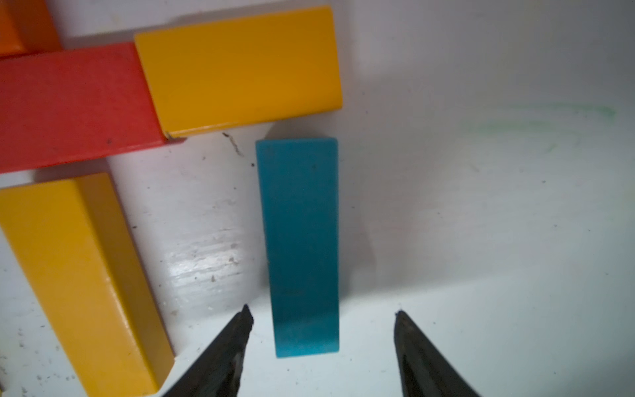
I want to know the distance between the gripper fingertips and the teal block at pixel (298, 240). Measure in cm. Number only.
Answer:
3.7
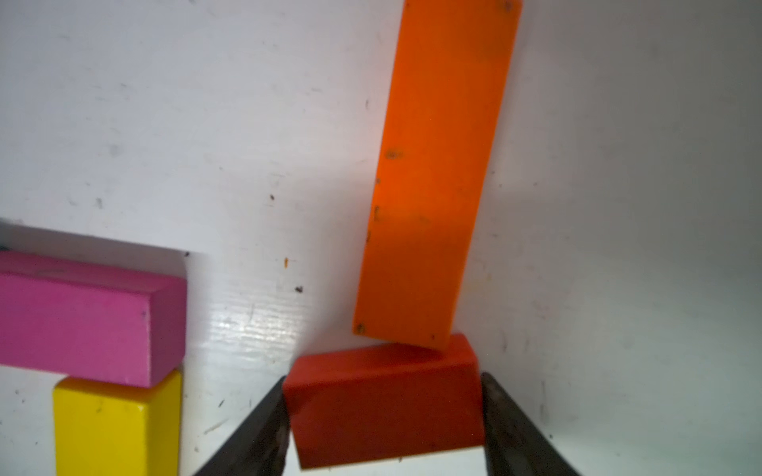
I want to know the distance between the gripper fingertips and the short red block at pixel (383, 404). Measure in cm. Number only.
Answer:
1.9
